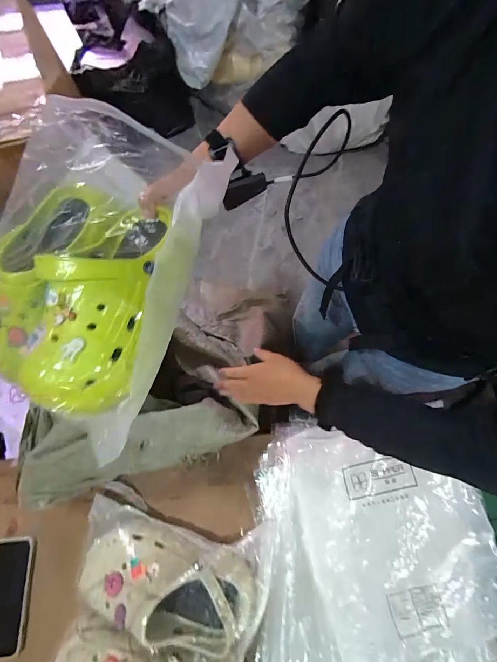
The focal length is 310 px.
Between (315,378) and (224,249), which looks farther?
(224,249)

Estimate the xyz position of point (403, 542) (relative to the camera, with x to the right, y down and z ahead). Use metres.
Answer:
(0.250, 0.334, 0.522)

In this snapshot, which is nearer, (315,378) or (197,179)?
(197,179)

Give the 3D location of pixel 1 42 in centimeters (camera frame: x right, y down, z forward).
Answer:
(-77.7, -91.6, 95.5)

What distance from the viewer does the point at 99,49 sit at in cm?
123.6

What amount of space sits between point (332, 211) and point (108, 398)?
125.6 centimetres

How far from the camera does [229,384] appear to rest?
53.1cm

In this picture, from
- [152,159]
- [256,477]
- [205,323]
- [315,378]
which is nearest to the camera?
[152,159]

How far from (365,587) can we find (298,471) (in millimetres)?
189

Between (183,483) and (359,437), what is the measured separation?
13.85 inches

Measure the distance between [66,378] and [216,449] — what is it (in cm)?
34.5

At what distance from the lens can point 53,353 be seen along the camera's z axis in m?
0.324

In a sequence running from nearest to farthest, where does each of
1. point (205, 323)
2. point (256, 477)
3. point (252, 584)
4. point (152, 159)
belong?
point (152, 159) < point (252, 584) < point (256, 477) < point (205, 323)

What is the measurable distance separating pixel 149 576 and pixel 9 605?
0.272m

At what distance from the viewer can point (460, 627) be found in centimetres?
48.8

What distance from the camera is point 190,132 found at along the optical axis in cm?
149.4

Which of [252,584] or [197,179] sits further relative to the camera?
[252,584]

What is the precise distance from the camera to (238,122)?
39.5 centimetres

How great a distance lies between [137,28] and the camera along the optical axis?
1.182 meters

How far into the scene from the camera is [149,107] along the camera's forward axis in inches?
52.68

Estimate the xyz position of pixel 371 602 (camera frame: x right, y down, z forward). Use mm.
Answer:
(189, 410, 505)

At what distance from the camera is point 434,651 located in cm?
48.1

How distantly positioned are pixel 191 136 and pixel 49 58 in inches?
25.13
